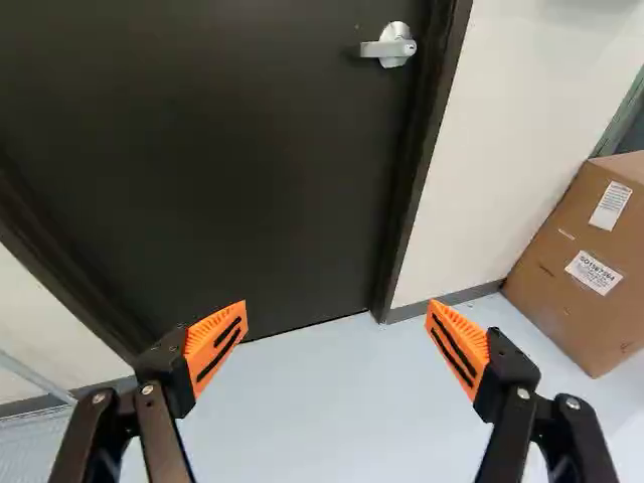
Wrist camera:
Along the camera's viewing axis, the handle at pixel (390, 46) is 47.1cm out.
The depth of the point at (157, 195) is 58.3cm.
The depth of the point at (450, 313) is 15.7cm.
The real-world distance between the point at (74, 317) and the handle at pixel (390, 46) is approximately 105.1cm.
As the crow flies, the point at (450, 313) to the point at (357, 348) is 92.5cm.
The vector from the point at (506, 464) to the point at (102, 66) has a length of 70.7cm.
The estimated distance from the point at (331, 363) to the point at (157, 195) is 81.2cm.
